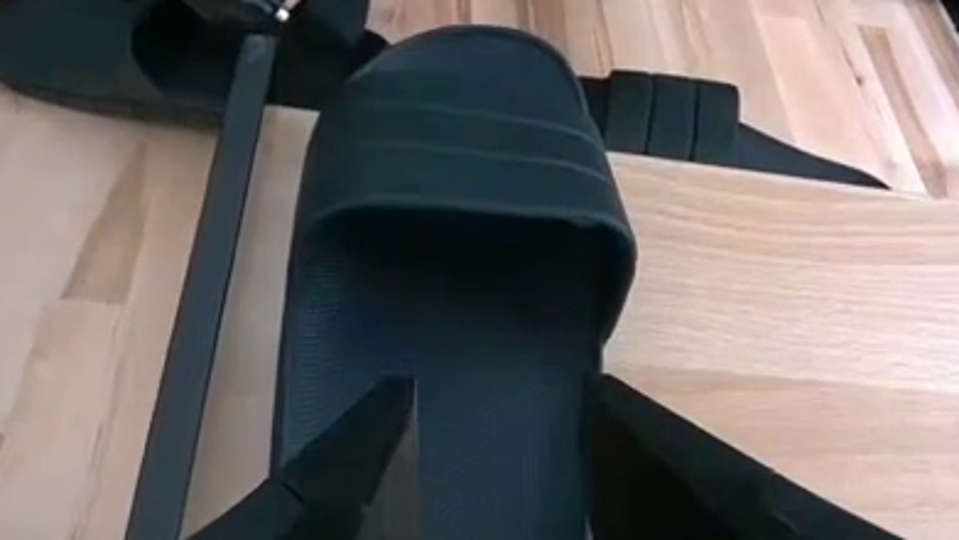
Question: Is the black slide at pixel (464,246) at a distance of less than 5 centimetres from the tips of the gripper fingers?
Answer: No

